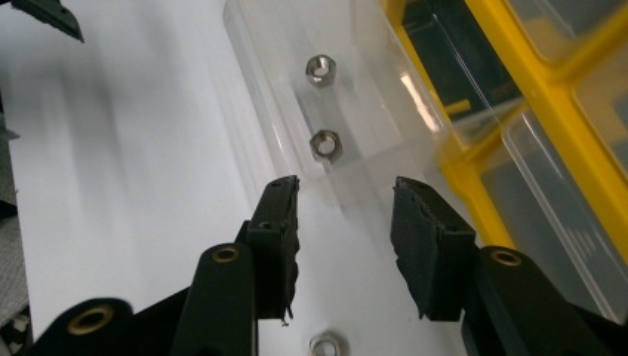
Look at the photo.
How far would I have to move to get from the spot at pixel (437, 252) to the spot at pixel (265, 135) in a straight line (centimetres)? Roughly is fine. Say it as you would aloud.
twenty-one centimetres

What distance is the spot at pixel (347, 209) from the camera at (centimetres)? Roughly is fine. Say it as you would aloud.
twenty-four centimetres

Which is the closer of the two, the spot at pixel (333, 77) or the spot at pixel (437, 252)?
the spot at pixel (437, 252)

Check whether the distance from the camera to the spot at pixel (371, 129) is below 13 centimetres. (yes/no)
no

